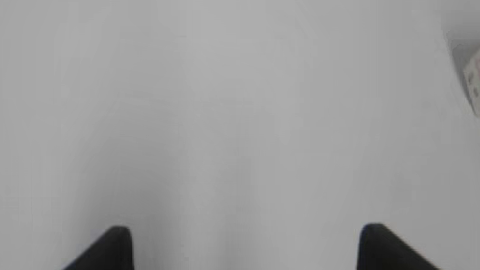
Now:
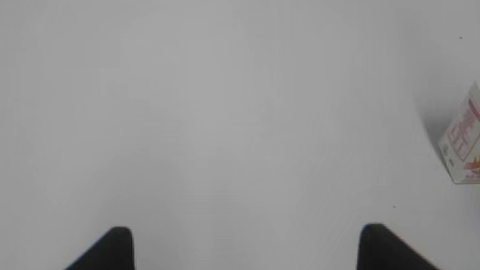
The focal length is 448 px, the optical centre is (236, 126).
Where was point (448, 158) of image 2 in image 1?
[472, 87]
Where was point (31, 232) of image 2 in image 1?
[16, 164]
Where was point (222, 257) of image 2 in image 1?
[221, 195]
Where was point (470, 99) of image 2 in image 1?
out of view
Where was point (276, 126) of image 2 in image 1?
[282, 47]
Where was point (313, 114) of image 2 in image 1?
[325, 33]
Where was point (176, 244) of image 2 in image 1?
[173, 179]
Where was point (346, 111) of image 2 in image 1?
[362, 30]
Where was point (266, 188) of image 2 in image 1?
[270, 119]
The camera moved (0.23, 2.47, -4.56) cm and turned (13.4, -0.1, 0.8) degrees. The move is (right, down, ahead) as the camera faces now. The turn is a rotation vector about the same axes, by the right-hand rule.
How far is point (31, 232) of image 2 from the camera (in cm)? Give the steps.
Same point in image 1: (16, 164)
Lens distortion: small
Corrected for the turn = (16, 164) rotated by (-13.4, 0.1, -0.8) degrees = (7, 277)
Shift in y = 277 − 232 = 45 px
Pixels from centre = 277 − 126 = 151 px
Depth = (focal length × move down − pixels from centre × move ahead) / shift = (448 × 2.47 − 151 × (-4.56)) / 45 = (1106.56 − (-688.56)) / 45 = 1795.12 / 45 = 39.9 cm
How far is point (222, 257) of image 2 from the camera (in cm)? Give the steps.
Same point in image 1: (221, 195)
Lens distortion: small
Corrected for the turn = (221, 195) rotated by (-13.4, 0.1, -0.8) degrees = (223, 309)
Shift in y = 309 − 257 = 52 px
Pixels from centre = 309 − 126 = 183 px
Depth = (focal length × move down − pixels from centre × move ahead) / shift = (448 × 2.47 − 183 × (-4.56)) / 52 = (1106.56 − (-834.48)) / 52 = 1941.04 / 52 = 37.3 cm
